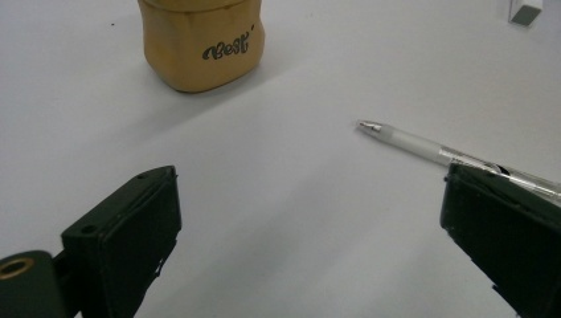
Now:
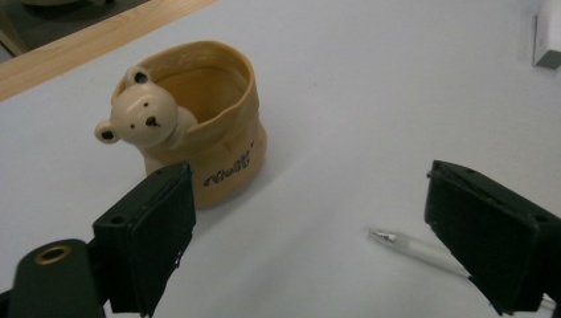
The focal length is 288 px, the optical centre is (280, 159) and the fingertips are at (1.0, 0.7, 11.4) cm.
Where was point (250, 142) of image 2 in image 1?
[251, 24]
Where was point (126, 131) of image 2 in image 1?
out of view
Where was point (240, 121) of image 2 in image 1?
out of view
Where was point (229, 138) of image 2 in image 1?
[233, 1]
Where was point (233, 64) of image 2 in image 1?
out of view
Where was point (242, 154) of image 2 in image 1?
[243, 34]
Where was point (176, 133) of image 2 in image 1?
out of view
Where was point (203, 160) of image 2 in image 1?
[204, 23]
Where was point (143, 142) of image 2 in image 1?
out of view
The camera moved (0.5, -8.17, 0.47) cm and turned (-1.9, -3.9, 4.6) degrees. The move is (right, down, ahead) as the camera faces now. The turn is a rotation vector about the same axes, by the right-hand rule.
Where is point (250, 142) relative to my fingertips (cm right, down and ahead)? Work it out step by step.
Match in image 1: (251, 24)
Lens distortion: small
With the camera's turn undone = (251, 24) rotated by (1.9, 3.9, -4.6) degrees = (259, 15)
Parallax in y = 15 - 142 = -127 px
Pixels from centre = 15 - 159 = -144 px
Depth = (focal length × move down - pixels from centre × move ahead) / parallax = (288 × (-8.17) - (-144) × 0.47) / (-127) = (-2352.96 - (-67.68)) / (-127) = -2285.28 / (-127) = 18.0 cm
Right of the camera = (x - centre x) × depth / focal length = (250 - 280) × 18.0 / 288 = -1.9 cm
Down from the camera = (y - centre y) × depth / focal length = (142 - 159) × 18.0 / 288 = -1.1 cm
From the fingertips = (right, down, depth) - fingertips = (-1.9, -1.1, 18.0) - (1.0, 0.7, 11.4) = (-2.9, -1.8, 6.6) cm
Between the fingers? no
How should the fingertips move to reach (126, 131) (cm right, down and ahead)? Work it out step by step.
Match in image 1: out of view, so can't triangulate
Depth ≈ 12.0 cm
Right of the camera = (x - centre x) × depth / focal length = (126 - 280) × 12.0 / 288 = -6.4 cm
Down from the camera = (y - centre y) × depth / focal length = (131 - 159) × 12.0 / 288 = -1.2 cm
From the fingertips = (right, down, depth) - fingertips = (-6.4, -1.2, 12.0) - (1.0, 0.7, 11.4) = (-7.4, -1.9, 0.6) cm
Between the fingers? no
